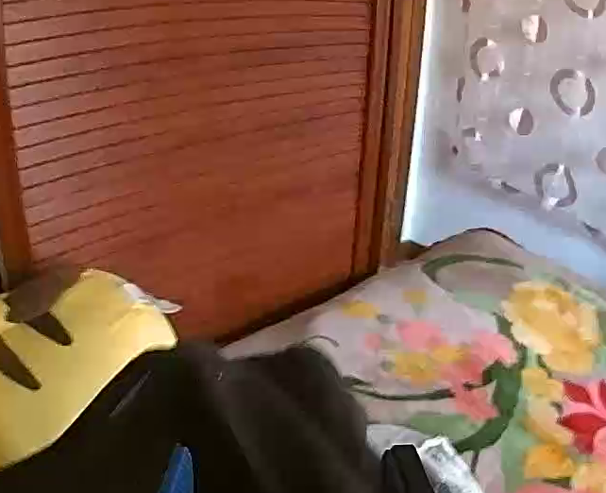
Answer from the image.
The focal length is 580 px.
<question>Quick check: how far is pixel (77, 79) from pixel (64, 211), in millimetres?</question>
<answer>193</answer>
<question>Where in the image can you see the wooden wardrobe doors? Don't guess: give "skip" if it isn't shown.</question>
<answer>(149, 47)</answer>
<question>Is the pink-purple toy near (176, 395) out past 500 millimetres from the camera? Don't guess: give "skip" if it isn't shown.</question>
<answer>skip</answer>
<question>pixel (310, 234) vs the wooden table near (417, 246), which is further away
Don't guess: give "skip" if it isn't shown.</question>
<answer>skip</answer>
